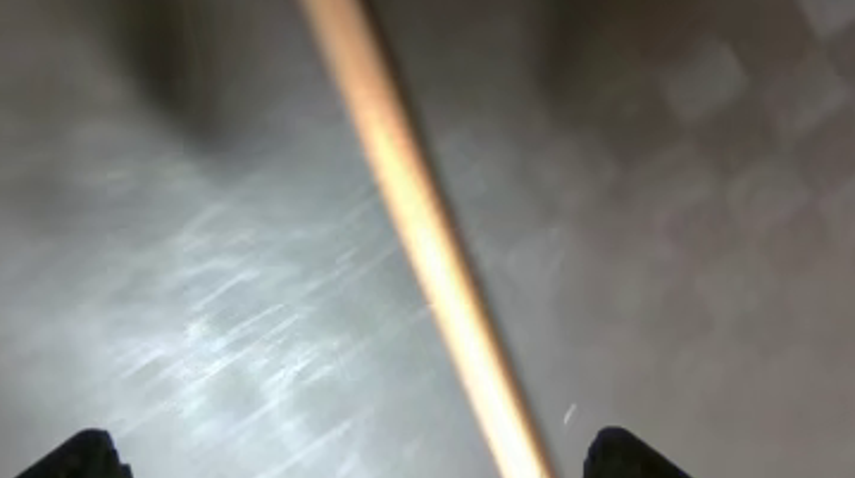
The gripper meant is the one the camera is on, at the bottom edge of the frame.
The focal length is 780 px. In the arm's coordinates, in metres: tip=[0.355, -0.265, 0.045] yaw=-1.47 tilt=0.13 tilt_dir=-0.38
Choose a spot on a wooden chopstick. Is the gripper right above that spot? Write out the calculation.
Wooden chopstick: at (384, 155)
Going straight down, the gripper lands at: (323, 300)
Gap right in the picture: about 0.010 m
Gap up in the picture: about 0.027 m
Picture right, in the arm's axes = (cos(yaw), sin(yaw)) = (cos(-1.47), sin(-1.47)) = (0.101, -0.995)
Picture up, in the arm's axes = (-sin(yaw), cos(yaw)) = (0.995, 0.101)
Move = gap right * picture right + gap up * picture up = 0.010 * (0.101, -0.995) + 0.027 * (0.995, 0.101) = (0.028, -0.007) m
Target = tip + move = (0.355, -0.265) + (0.028, -0.007) = (0.383, -0.272) m
Distance to move = sqrt(0.028^2 + (-0.007)^2) = 0.029 m
Lined up (within 0.02 m)? 0.029 >= 0.02, so no
